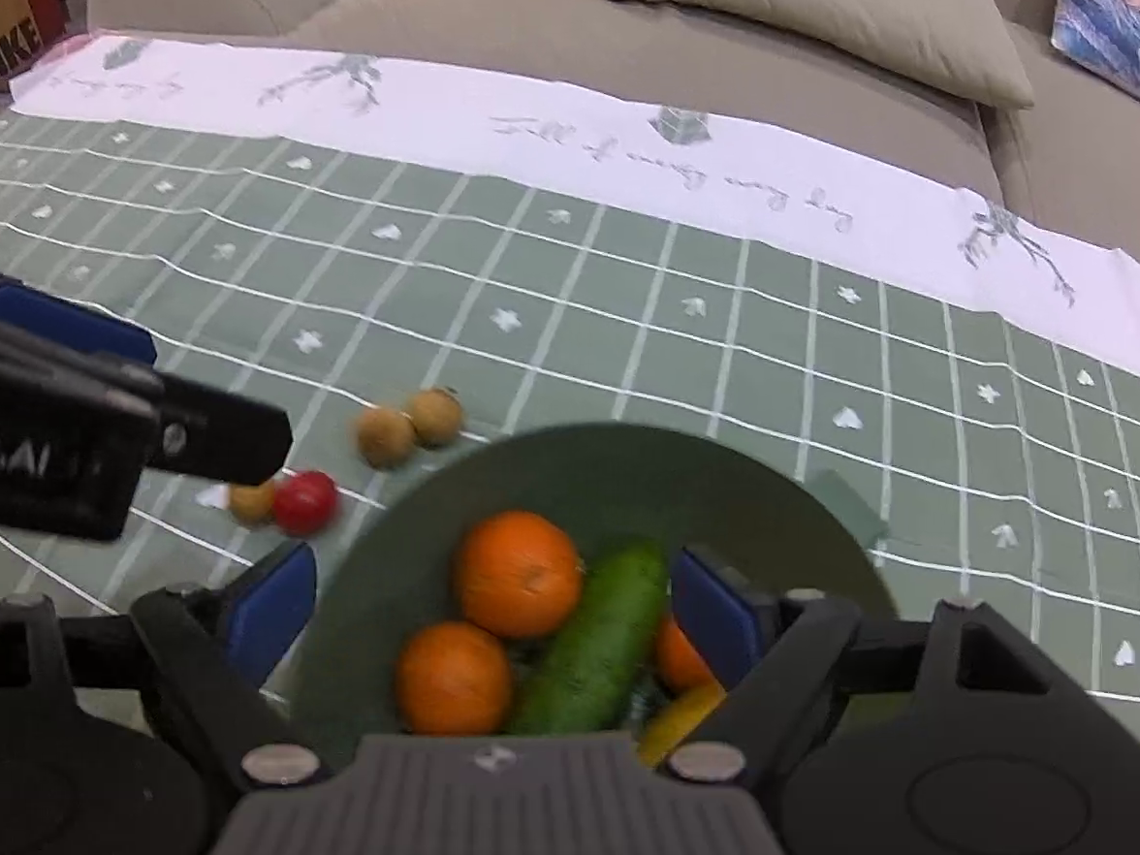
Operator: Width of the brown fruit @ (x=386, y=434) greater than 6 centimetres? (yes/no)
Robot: No.
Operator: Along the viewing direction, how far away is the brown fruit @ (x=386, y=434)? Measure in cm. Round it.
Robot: 32 centimetres.
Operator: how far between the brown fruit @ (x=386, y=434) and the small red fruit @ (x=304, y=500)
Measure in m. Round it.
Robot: 0.05 metres.
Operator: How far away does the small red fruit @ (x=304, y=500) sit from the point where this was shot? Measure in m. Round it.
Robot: 0.30 metres.
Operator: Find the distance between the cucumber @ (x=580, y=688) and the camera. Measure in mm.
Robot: 229 millimetres.
